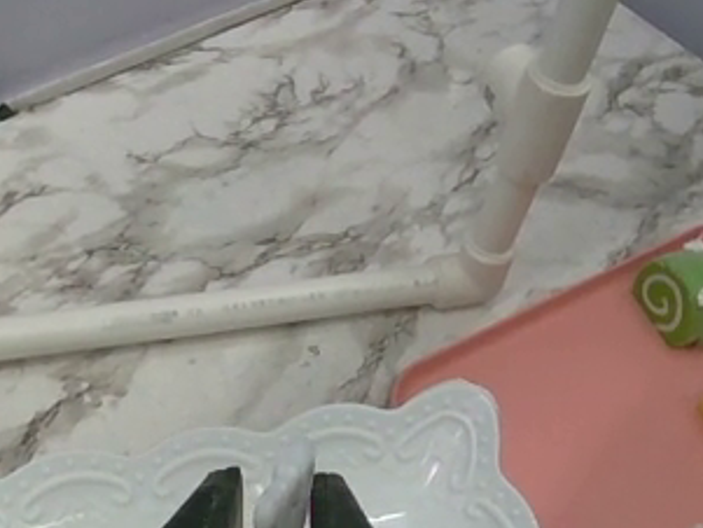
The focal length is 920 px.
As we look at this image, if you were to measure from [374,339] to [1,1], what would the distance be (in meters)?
0.345

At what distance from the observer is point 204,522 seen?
0.114m

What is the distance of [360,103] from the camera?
72.0 cm

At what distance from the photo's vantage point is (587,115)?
0.743m

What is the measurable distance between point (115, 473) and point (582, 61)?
345mm

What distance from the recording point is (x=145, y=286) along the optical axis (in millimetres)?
581

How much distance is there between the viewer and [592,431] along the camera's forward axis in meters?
0.547

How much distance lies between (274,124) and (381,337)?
203mm

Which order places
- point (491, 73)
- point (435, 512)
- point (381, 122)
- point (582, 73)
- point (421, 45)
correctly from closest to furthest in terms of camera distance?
1. point (435, 512)
2. point (582, 73)
3. point (491, 73)
4. point (381, 122)
5. point (421, 45)

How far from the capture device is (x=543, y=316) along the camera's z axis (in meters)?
0.599

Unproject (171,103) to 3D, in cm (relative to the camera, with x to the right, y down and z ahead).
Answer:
(-13.4, -11.8, 69.5)

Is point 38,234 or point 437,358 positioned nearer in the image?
point 437,358

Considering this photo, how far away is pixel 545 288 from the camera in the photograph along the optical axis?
0.620m

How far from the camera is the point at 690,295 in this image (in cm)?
57.0

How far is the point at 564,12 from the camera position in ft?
1.481

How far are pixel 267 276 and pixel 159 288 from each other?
0.228ft

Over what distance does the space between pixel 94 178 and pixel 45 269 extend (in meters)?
0.086

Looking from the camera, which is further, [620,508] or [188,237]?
[188,237]

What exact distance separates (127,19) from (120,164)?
0.456 feet

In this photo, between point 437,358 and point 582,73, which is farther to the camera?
point 437,358

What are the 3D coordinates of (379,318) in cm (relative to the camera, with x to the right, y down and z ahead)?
(1.8, 3.6, 58.6)

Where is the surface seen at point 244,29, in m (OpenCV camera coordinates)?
(-0.088, -0.188, 0.764)

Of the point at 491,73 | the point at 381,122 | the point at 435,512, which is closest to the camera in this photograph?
the point at 435,512
